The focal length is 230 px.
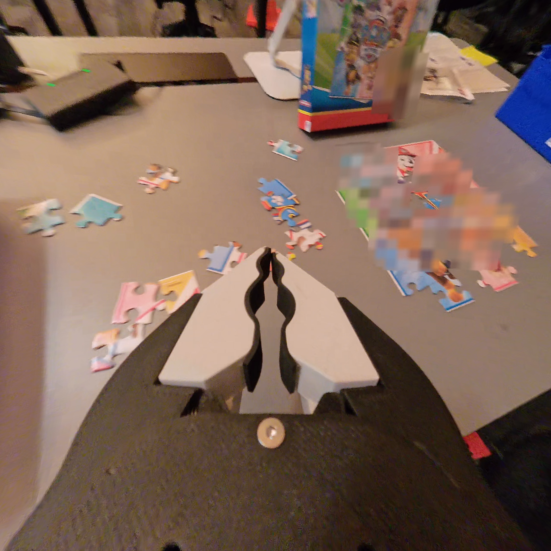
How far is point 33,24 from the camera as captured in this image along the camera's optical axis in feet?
5.759

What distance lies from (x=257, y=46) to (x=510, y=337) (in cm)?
67.0

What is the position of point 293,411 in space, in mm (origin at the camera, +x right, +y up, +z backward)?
(15, -115, -195)

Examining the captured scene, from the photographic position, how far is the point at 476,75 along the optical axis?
0.548 metres

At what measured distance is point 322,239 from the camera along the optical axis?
28.1cm

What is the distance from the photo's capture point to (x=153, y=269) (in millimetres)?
239

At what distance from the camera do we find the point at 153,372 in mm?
66

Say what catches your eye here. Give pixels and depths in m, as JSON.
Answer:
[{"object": "bench", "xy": [184, 134], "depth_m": 0.338}]

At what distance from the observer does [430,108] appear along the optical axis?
0.456 metres

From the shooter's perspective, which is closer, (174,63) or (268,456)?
(268,456)

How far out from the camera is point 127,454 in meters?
0.047

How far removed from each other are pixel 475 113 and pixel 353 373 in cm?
65.6

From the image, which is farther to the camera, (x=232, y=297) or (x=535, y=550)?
(x=535, y=550)

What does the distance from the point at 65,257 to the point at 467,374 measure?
1.364 feet

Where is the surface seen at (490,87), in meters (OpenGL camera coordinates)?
(0.486, 0.426, -0.524)

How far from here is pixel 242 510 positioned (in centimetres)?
4.0

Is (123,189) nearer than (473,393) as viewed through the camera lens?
No

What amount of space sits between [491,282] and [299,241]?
9.36 inches
